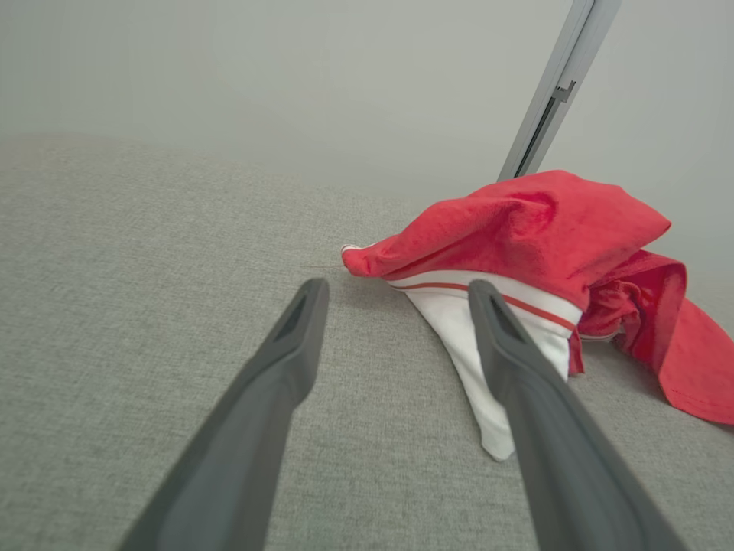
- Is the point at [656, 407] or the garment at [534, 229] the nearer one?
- the garment at [534, 229]
